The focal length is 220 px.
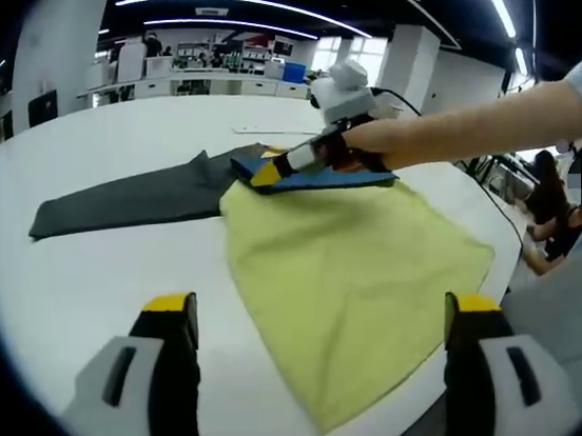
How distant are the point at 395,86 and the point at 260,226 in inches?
175.21

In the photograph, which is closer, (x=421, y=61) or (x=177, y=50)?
(x=421, y=61)

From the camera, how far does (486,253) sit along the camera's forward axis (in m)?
0.26

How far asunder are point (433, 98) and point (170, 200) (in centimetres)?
523.8

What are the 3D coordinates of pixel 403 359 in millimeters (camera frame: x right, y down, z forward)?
(89, 123, 141)

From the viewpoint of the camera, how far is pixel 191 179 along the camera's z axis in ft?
1.02

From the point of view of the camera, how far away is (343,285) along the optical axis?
20.1cm

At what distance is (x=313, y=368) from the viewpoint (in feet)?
0.45

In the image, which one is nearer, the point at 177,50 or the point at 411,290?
the point at 411,290

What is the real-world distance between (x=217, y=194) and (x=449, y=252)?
0.34 meters

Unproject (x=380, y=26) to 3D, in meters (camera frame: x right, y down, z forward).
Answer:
(1.853, -4.295, 3.272)

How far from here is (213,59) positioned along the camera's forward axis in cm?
458.1

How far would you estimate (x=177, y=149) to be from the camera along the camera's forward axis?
0.40 meters

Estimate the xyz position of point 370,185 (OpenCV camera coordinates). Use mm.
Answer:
(136, -55, 360)

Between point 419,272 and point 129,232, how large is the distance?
34.2 centimetres

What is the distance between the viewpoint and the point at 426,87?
3.25 meters

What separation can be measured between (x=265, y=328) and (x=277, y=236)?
10.1 cm

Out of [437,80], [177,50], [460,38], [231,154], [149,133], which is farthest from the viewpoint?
[177,50]

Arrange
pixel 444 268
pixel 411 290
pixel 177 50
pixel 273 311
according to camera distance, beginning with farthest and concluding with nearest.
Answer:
pixel 177 50, pixel 444 268, pixel 411 290, pixel 273 311

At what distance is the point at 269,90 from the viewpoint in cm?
212.3

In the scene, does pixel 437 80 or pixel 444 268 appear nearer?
pixel 444 268

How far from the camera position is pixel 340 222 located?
0.894ft

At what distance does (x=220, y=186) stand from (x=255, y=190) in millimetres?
50
